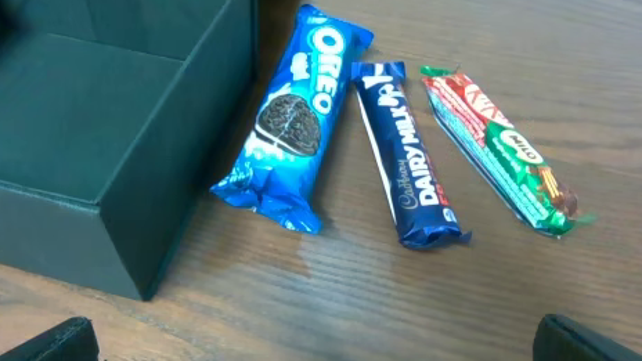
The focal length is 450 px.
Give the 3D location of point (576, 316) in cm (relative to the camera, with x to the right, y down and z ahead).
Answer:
(13.2, 7.0, 23.3)

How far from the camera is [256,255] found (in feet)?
0.77

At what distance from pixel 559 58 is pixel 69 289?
1.283 ft

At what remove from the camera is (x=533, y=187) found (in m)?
0.26

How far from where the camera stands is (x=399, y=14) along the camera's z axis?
0.40 m

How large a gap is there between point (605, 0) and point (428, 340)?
41.3cm

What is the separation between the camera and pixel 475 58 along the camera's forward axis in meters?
0.37

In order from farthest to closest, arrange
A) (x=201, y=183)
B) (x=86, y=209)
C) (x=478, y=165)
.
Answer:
(x=478, y=165) > (x=201, y=183) > (x=86, y=209)

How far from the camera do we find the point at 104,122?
28.0cm

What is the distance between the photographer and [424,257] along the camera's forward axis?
0.24m

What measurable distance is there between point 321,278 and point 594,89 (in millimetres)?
275

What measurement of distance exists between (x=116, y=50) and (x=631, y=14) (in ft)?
1.53

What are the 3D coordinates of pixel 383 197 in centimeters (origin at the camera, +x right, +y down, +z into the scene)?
(3.7, 1.0, 26.9)

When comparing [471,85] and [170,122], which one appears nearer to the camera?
[170,122]

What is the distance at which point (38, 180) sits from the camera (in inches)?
9.83

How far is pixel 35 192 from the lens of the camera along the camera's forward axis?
0.15 metres

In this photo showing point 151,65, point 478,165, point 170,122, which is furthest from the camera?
point 151,65

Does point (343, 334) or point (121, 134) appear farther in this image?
point (121, 134)

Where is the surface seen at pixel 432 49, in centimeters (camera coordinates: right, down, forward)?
(9.0, -10.7, 36.9)

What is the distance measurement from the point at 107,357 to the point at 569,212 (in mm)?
250

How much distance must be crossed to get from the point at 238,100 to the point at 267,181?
0.10m

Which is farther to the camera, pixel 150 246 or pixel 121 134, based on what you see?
pixel 121 134

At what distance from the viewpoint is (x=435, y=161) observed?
0.954 ft
